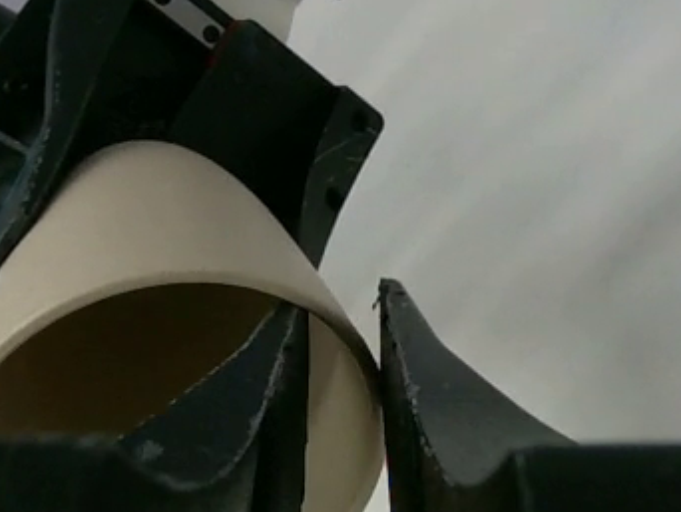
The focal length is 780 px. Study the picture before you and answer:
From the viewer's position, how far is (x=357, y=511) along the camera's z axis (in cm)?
14.6

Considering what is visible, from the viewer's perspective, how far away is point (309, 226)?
9.19 inches

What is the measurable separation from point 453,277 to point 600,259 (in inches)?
3.28

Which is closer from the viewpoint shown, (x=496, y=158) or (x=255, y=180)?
(x=255, y=180)

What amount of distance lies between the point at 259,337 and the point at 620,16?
0.360 metres

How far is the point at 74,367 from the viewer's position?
0.569 feet

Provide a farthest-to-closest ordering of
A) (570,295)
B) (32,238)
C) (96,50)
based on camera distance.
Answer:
(570,295)
(96,50)
(32,238)

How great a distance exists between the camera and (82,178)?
17.3cm

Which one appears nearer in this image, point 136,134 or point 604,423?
point 136,134

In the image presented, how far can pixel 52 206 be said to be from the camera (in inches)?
6.45

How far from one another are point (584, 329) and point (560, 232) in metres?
0.054

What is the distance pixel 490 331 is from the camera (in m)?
0.376

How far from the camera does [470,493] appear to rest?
0.042 meters

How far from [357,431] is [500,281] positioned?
0.251 m

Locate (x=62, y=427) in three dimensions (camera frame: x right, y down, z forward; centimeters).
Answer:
(-5.7, 3.5, 16.2)

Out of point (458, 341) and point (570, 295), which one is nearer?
point (570, 295)

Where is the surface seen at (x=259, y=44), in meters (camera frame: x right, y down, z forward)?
(-0.026, -0.069, 0.250)

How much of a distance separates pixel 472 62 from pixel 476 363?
20.1 centimetres

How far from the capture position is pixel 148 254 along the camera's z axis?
0.128 metres

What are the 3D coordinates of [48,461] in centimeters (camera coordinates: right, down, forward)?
(-1.3, 0.9, 3.5)

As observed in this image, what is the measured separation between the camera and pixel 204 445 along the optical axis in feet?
0.258

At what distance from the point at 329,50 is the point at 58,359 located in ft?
1.575

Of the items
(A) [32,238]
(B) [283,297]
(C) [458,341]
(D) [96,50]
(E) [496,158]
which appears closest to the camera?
(B) [283,297]
